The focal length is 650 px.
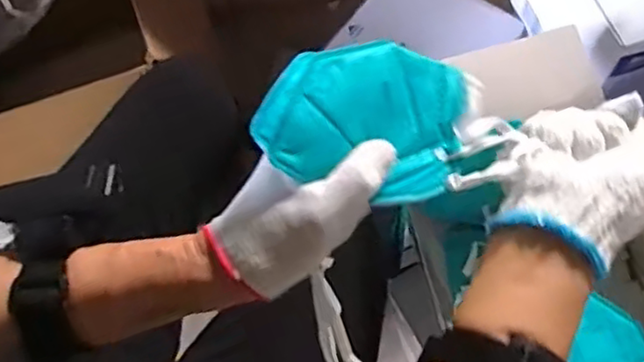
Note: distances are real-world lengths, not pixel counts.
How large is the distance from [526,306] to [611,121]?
0.144 m

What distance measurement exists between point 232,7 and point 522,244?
2.448 ft

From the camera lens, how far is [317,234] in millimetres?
357

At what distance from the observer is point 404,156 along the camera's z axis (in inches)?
15.12

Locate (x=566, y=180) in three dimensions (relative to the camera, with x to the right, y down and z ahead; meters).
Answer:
(0.139, -0.001, 0.358)

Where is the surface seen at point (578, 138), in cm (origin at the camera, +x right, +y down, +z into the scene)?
(16.0, -2.6, 39.1)

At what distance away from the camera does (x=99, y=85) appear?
83.1 centimetres

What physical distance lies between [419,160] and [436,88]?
0.050m

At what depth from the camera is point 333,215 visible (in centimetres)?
35.5

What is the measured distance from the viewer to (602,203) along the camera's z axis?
0.350 meters

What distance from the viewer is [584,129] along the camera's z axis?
0.395 metres

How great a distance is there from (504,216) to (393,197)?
0.210 feet

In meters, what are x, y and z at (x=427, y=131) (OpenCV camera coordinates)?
(0.066, -0.031, 0.393)

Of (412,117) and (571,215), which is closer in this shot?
(571,215)

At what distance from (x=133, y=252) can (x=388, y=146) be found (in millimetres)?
152

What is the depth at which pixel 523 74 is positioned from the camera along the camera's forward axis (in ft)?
1.912

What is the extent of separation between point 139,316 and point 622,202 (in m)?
0.274

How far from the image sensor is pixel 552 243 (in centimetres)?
34.9

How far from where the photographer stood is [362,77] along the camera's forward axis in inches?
15.04
